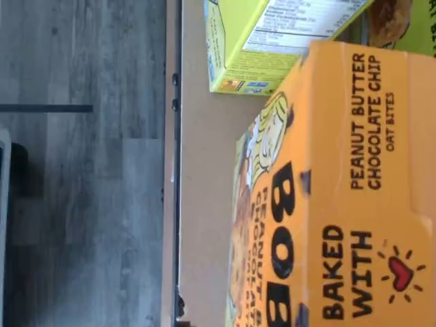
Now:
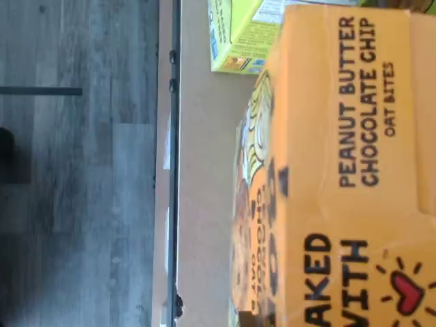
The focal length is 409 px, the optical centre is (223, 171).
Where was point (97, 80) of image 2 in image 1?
[107, 98]
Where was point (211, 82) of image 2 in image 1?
[210, 101]
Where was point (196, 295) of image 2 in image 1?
[197, 295]
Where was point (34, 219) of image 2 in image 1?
[47, 231]
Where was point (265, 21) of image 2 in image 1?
[254, 50]
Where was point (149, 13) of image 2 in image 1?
[157, 33]
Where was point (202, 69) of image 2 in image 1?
[202, 89]
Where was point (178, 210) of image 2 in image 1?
[181, 218]
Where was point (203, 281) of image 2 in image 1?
[204, 282]
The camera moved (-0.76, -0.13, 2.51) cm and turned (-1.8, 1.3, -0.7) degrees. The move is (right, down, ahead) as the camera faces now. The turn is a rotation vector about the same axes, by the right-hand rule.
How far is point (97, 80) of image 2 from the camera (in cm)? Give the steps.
Same point in image 1: (107, 98)
Lens distortion: small
Corrected for the turn = (107, 98) rotated by (1.8, -1.3, 0.7) degrees = (97, 83)
Parallax in y = 83 - 80 = 3 px, too small to triangulate
Depth by eye: about 95.9 cm
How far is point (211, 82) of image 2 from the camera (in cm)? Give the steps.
Same point in image 1: (210, 101)
Lens distortion: small
Corrected for the turn = (210, 101) rotated by (1.8, -1.3, 0.7) degrees = (202, 87)
Parallax in x = 202 - 211 = -9 px, too small to triangulate
Depth by eye: about 26.4 cm
